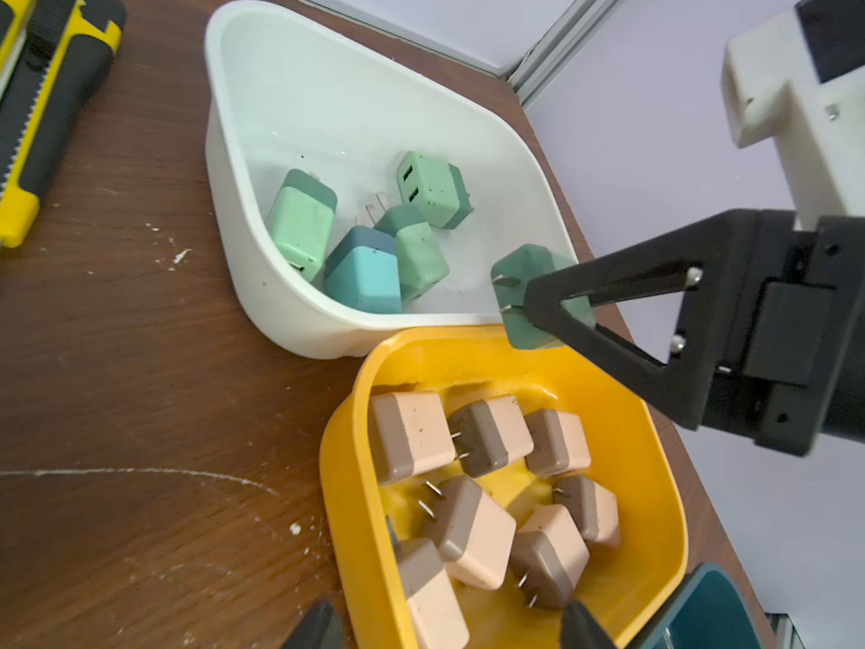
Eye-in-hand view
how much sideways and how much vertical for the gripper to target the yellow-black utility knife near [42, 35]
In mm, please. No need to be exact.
left: 171 millimetres; up: 127 millimetres
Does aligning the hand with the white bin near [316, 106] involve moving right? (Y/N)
N
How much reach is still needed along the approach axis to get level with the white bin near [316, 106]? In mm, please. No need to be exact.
234 millimetres
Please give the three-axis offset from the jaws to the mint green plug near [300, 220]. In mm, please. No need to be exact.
left: 69 millimetres; up: 58 millimetres; forward: 147 millimetres
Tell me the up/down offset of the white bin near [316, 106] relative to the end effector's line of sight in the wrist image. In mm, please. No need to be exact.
up: 107 millimetres
